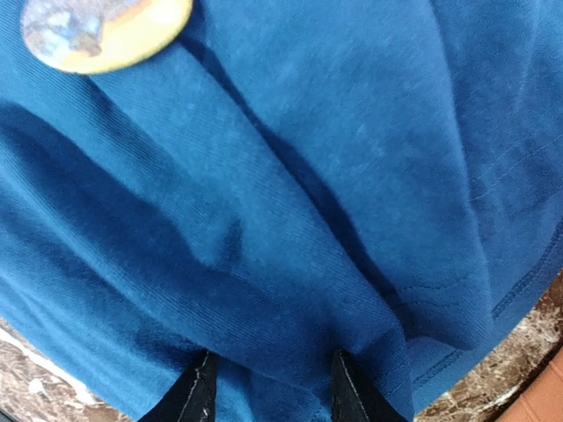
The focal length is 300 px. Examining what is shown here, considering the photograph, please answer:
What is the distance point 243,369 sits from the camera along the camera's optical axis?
0.091m

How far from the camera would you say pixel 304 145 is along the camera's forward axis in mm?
73

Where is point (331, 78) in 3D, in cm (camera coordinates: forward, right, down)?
(6.6, 1.4, -3.2)

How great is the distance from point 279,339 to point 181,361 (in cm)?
3.3

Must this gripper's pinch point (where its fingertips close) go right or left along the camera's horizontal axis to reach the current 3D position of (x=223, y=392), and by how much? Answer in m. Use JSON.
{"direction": "left", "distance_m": 0.018}

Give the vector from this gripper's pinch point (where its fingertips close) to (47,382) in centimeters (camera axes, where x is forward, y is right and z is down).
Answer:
(1.1, -11.4, 3.4)

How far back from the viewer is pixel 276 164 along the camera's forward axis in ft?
0.234

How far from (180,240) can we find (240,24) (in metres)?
0.058

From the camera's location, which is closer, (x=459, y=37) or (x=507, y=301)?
(x=459, y=37)

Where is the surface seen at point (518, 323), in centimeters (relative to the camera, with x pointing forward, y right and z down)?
(10.1, 11.4, 5.2)

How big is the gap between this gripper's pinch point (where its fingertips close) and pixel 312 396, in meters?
0.022

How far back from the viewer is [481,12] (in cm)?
6.1

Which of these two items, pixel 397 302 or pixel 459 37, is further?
pixel 397 302

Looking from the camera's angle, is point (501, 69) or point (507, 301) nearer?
point (501, 69)

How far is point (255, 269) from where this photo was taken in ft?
0.265

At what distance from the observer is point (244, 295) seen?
8.2 centimetres

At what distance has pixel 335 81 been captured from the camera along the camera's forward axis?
66 mm

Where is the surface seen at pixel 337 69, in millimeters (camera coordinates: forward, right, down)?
(65, 15, -34)

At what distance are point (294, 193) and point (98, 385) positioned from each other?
104mm

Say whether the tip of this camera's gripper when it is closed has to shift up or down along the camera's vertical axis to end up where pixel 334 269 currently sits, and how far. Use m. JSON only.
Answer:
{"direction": "up", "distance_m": 0.037}

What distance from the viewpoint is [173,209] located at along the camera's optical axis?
0.076 meters

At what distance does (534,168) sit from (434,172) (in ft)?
0.168

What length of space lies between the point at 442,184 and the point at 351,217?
2.7cm

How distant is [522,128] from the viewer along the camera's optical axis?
74mm
